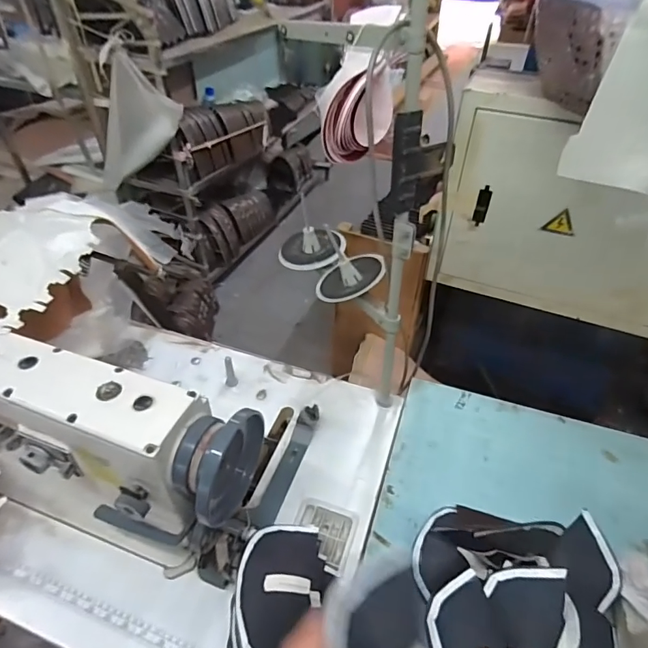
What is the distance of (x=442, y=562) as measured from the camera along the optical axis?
57.0 cm

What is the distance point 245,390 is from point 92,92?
4.427 feet

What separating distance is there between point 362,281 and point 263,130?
1.584 m

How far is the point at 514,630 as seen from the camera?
1.495ft

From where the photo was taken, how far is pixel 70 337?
84.9 cm

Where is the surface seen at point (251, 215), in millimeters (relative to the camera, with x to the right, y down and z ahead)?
(-349, -527, 2150)

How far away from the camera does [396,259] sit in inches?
24.07

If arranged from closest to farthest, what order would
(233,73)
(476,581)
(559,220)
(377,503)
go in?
(476,581)
(377,503)
(559,220)
(233,73)

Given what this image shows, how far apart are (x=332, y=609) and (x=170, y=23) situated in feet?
5.684

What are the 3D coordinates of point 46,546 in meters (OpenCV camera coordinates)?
(-0.375, 0.301, 0.599)

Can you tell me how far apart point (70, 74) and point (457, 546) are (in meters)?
1.849

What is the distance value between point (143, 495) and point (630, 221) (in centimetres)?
66.7

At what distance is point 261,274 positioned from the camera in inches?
80.14

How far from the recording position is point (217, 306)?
2027 millimetres

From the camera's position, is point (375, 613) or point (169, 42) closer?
point (375, 613)

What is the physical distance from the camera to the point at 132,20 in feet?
4.311

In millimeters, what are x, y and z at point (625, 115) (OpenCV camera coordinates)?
(327, -226, 480)

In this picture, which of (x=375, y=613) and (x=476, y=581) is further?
(x=476, y=581)

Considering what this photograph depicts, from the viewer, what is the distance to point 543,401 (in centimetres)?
125.7

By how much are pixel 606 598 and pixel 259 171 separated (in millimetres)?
2345

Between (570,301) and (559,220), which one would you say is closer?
(559,220)

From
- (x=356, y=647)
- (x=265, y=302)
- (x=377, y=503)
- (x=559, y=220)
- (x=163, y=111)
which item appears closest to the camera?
(x=356, y=647)

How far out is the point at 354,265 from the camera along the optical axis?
2.452 ft
